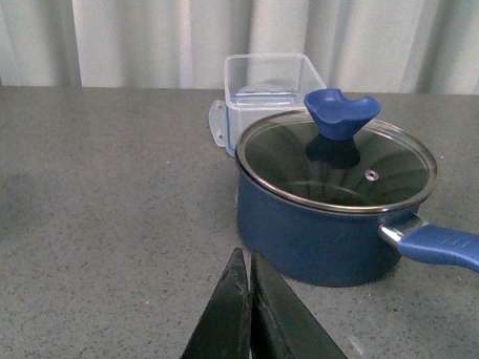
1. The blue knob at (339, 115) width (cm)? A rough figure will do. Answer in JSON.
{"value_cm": 5}
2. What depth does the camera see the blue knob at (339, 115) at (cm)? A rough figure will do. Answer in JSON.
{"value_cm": 34}
